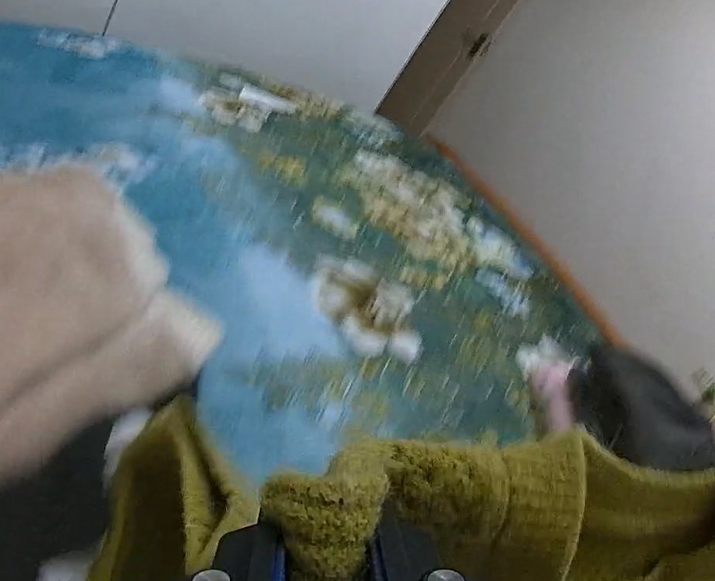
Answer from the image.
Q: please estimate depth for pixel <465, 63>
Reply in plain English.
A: The z-distance from the camera to pixel <465, 63> is 287.8 centimeters.
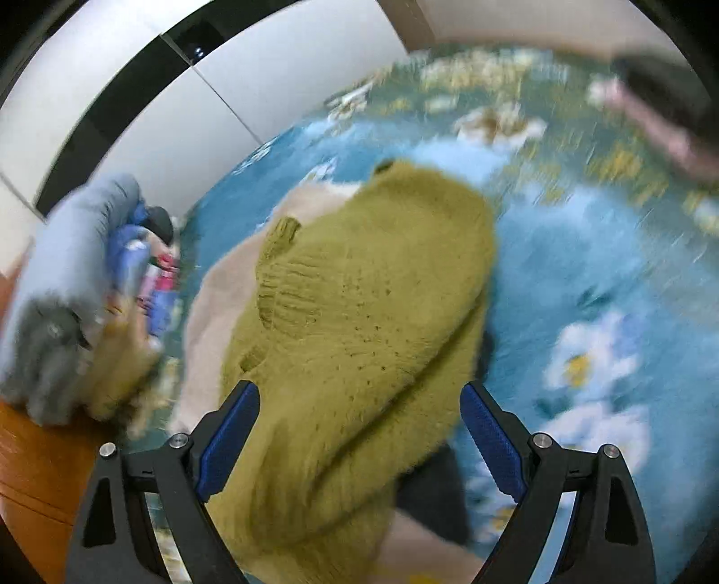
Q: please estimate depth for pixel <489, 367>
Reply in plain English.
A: The z-distance from the camera to pixel <489, 367> is 21.0 centimeters.
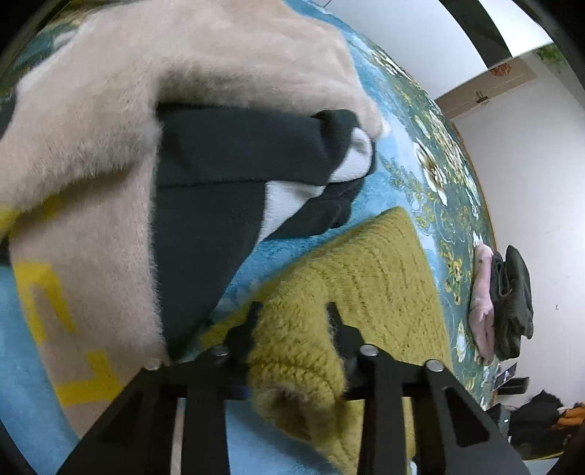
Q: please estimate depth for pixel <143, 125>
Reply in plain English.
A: The z-distance from the camera to pixel <143, 125> is 6.7 centimeters.
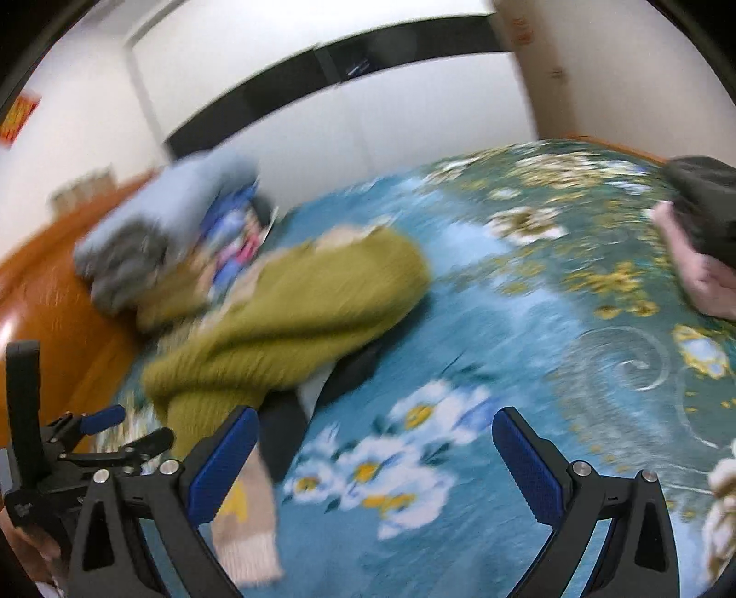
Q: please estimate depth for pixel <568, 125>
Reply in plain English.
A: The z-distance from the camera to pixel <568, 125> is 183.4 centimeters.
